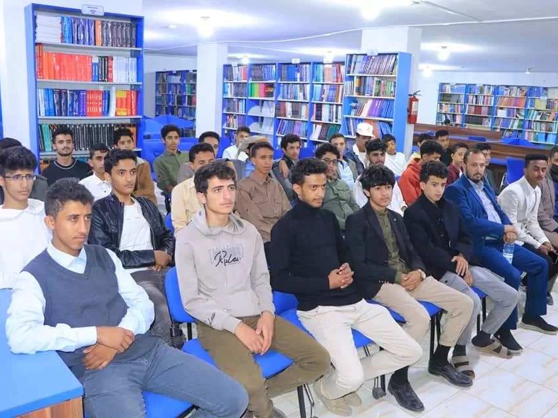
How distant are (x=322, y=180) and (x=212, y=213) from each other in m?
0.64

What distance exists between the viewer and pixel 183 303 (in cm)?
217

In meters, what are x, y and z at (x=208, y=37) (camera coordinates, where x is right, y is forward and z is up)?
(-1.38, 9.69, 3.35)

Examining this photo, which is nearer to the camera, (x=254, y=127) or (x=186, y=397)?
(x=186, y=397)

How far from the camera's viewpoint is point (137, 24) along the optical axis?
5194mm

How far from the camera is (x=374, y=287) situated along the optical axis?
270 cm

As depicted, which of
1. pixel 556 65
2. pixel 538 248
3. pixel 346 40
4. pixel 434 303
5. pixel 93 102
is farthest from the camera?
pixel 556 65

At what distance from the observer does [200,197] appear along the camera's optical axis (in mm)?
2367

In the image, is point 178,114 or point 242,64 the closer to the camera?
point 242,64

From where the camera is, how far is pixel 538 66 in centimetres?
1252

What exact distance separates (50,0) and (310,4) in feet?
9.45

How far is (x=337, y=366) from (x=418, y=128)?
34.6ft

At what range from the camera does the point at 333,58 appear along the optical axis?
14165 millimetres

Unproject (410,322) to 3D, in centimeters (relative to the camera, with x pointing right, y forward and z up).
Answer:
(71, 267, -61)

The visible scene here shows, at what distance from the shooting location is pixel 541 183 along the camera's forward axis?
4228mm

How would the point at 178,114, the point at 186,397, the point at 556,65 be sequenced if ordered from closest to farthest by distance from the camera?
the point at 186,397, the point at 556,65, the point at 178,114

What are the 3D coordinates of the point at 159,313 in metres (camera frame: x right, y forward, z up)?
(-0.61, 2.56, -0.54)

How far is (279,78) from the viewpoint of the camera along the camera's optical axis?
9.30 m

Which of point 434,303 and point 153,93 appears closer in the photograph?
point 434,303

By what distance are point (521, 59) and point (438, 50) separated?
2417 mm

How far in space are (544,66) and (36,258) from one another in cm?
1378

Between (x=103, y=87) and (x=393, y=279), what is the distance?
396 centimetres

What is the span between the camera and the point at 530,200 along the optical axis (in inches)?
154
